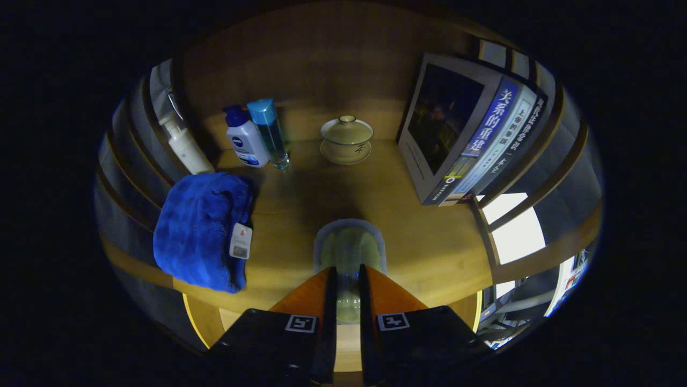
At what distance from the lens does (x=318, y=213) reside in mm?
250

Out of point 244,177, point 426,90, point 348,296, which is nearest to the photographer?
point 348,296

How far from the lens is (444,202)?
0.258 metres

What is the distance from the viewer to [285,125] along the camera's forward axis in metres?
0.298

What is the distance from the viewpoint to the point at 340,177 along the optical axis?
0.290 m

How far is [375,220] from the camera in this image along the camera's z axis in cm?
24.8

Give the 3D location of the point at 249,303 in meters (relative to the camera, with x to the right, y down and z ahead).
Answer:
(-0.132, 0.157, 0.165)

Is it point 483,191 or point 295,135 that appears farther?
point 295,135

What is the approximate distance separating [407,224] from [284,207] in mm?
186

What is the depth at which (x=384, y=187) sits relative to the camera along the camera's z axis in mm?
284

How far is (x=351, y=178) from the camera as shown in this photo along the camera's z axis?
0.291m

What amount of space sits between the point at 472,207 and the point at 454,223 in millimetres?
59

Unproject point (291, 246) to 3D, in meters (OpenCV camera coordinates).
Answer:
(-0.077, 0.071, 0.219)

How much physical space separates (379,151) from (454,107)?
194mm

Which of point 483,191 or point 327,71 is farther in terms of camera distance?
point 483,191

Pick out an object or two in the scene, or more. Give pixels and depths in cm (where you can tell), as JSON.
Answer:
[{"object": "folded blue towel", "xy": [199, 228], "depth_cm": 14.6}, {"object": "blue-capped white bottle", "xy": [246, 138], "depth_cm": 21.9}, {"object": "clear blue bottle", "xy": [271, 133]}, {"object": "wooden countertop", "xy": [418, 236], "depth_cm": 23.6}, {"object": "small pale green glass cup", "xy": [349, 246]}, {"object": "white pump bottle", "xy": [185, 147]}]

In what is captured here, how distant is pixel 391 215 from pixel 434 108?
0.631 feet

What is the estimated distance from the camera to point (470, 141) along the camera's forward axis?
143 millimetres
